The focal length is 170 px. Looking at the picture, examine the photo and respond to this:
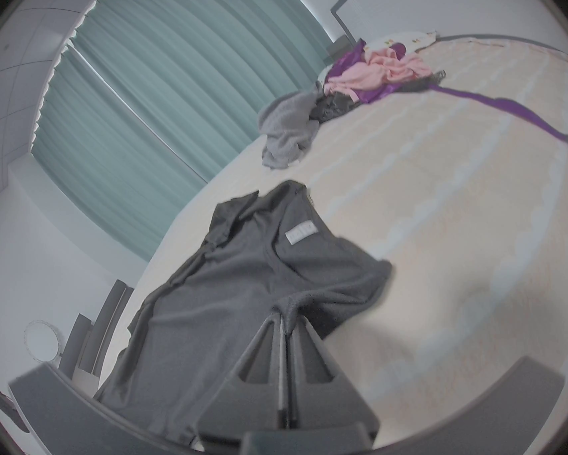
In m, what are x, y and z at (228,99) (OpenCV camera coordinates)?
(-0.464, -1.070, 1.199)

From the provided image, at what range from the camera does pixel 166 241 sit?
0.870 m

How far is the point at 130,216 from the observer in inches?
65.54

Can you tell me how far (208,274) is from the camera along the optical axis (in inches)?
9.39

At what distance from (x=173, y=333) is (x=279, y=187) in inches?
10.70

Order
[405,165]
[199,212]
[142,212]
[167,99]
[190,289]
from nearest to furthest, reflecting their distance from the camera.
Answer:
[405,165] < [190,289] < [199,212] < [167,99] < [142,212]

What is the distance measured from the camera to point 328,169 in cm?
24.3

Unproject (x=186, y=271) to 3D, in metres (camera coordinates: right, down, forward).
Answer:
(-0.194, 0.088, 0.311)

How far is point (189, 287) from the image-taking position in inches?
11.09

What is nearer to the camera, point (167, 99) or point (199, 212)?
point (199, 212)

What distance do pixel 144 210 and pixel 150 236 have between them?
38.6 centimetres

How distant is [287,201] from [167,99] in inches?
66.46

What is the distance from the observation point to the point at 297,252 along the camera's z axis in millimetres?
155

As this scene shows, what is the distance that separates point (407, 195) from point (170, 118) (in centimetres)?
179.7

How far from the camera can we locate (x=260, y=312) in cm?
14.3

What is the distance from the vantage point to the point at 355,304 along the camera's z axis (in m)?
0.099

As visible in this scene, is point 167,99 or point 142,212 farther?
point 142,212

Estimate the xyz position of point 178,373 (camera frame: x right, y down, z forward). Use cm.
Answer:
(-12.0, 16.7, 14.0)

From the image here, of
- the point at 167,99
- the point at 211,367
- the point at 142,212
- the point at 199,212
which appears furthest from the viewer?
the point at 142,212

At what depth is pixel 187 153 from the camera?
141.4 cm

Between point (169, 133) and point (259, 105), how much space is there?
0.850 meters

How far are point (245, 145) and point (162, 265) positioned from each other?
1.263 meters

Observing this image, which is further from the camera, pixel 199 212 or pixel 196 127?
pixel 196 127
